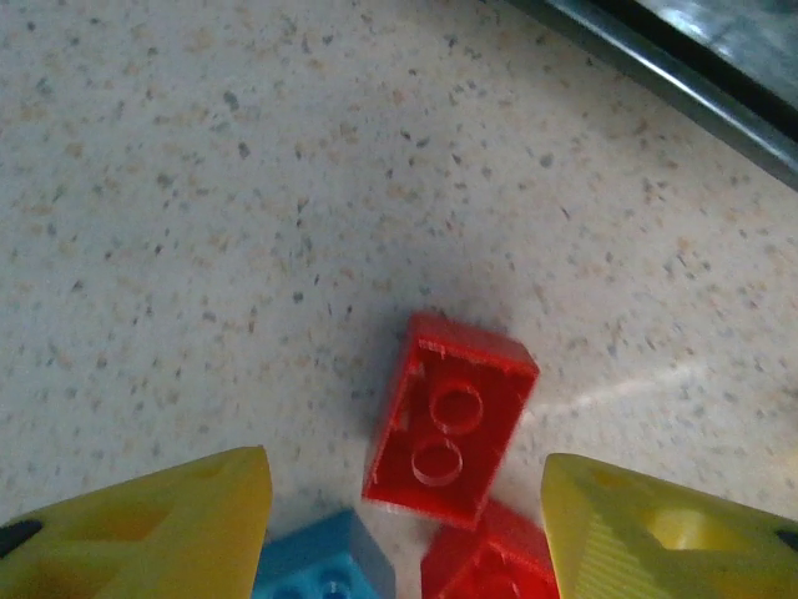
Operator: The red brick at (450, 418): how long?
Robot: 5.1 cm.
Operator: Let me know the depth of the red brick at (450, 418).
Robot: 12.0 cm.
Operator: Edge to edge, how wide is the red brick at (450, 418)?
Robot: 3.2 cm.
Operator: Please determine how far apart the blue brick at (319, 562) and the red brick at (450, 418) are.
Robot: 6.0 cm.
